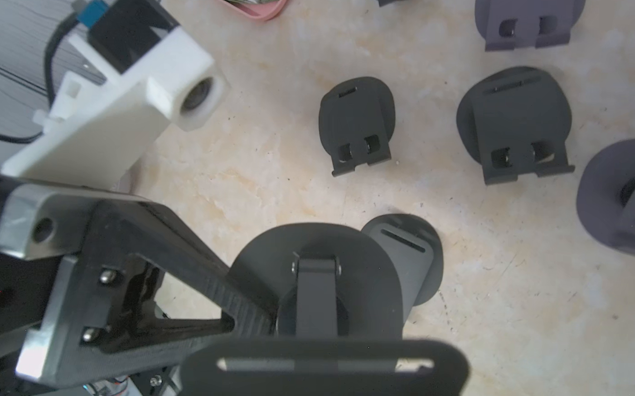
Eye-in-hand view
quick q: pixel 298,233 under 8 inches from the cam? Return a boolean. True
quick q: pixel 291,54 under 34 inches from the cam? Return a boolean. True
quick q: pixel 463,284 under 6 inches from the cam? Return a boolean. False
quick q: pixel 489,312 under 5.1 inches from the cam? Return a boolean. False
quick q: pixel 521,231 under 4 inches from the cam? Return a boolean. False
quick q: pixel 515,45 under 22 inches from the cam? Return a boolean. True
